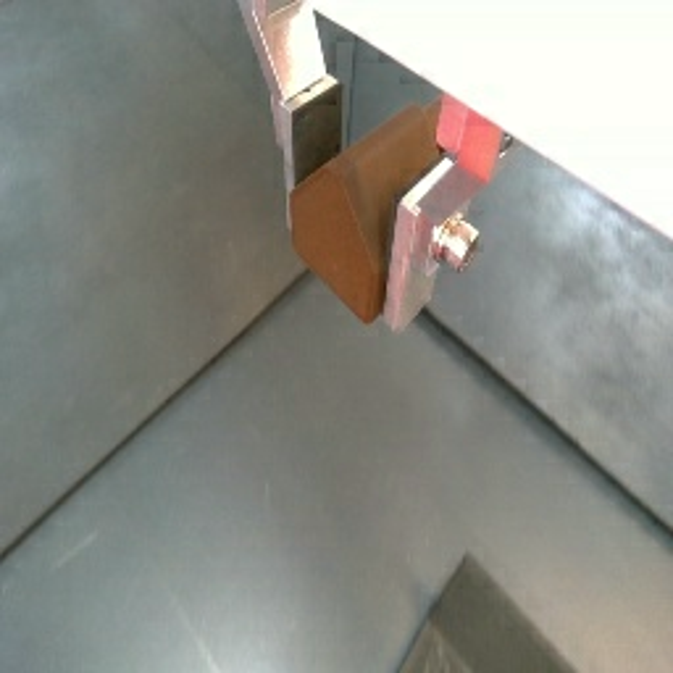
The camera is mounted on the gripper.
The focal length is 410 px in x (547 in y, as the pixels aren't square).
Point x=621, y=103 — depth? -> Approximately 6.1 cm.
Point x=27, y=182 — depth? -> Approximately 25.0 cm.
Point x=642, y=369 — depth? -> Approximately 28.3 cm.
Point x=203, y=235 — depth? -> Approximately 31.2 cm.
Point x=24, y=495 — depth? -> Approximately 25.8 cm.
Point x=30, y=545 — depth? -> Approximately 26.2 cm.
